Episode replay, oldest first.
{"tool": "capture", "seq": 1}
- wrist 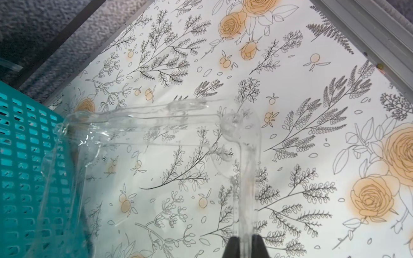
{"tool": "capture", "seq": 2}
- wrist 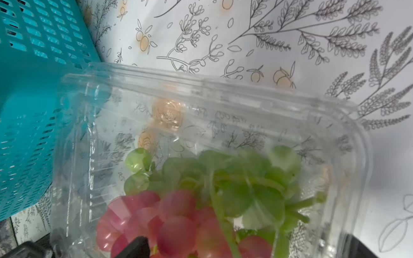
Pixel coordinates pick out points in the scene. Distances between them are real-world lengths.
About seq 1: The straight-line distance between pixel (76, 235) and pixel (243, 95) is 22.5 centimetres.
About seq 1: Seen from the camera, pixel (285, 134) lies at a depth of 17.6 centimetres.
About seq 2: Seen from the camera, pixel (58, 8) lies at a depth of 23.6 centimetres.
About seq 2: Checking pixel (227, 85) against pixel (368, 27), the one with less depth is pixel (368, 27).
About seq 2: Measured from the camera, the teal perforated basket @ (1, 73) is 16.0 centimetres away.
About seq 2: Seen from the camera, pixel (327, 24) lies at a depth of 10.8 centimetres.
